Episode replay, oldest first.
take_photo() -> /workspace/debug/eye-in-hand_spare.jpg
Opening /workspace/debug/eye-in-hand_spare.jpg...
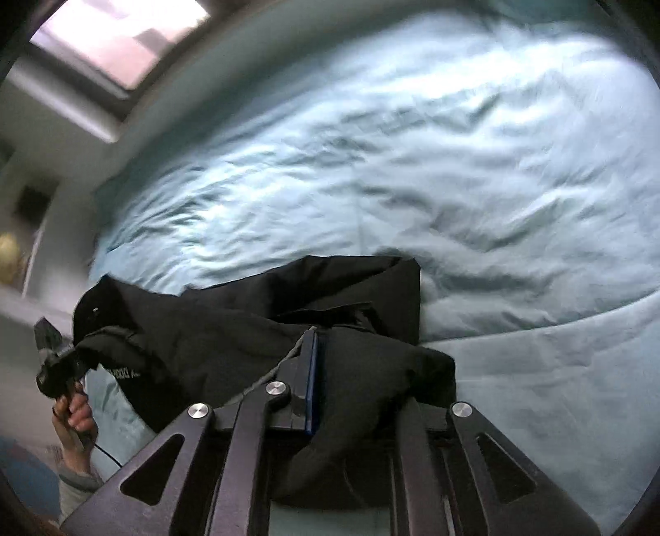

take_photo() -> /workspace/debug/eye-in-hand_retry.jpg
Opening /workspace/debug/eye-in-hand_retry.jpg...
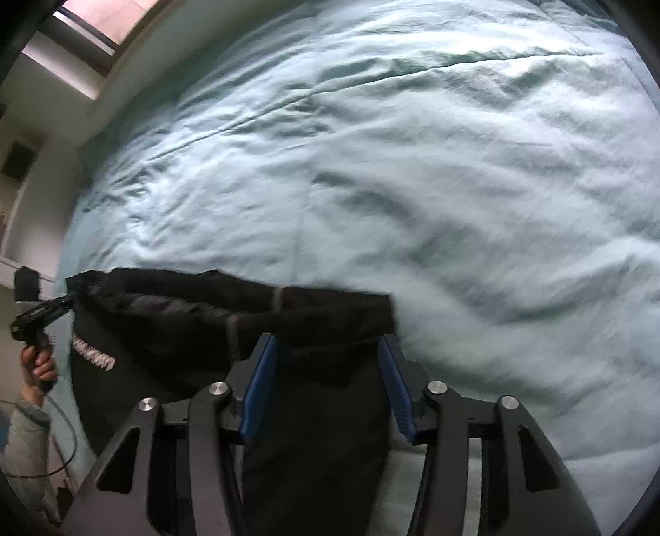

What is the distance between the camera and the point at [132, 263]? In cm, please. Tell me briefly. It's roughly 29.9 centimeters from the lens.
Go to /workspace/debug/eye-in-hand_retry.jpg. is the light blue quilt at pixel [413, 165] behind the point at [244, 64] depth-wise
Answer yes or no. no
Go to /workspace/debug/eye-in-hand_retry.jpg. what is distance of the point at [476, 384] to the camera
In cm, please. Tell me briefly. 11.7 centimeters.
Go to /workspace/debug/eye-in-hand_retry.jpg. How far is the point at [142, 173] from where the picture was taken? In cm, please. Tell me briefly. Maybe 36.8 centimeters.
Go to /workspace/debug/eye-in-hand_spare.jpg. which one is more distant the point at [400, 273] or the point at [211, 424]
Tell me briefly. The point at [400, 273] is further.
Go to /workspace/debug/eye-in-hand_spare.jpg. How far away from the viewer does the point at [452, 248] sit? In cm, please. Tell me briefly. Around 24.2 centimeters.
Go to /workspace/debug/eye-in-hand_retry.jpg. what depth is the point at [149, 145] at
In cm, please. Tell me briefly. The depth is 39.0 centimeters.
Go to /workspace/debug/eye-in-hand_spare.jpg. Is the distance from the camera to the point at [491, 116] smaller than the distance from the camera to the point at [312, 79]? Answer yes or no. yes
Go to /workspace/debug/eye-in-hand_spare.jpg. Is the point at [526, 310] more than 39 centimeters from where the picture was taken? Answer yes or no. no
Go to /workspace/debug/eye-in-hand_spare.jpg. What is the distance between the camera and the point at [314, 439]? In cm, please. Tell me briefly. 6.7 centimeters from the camera.
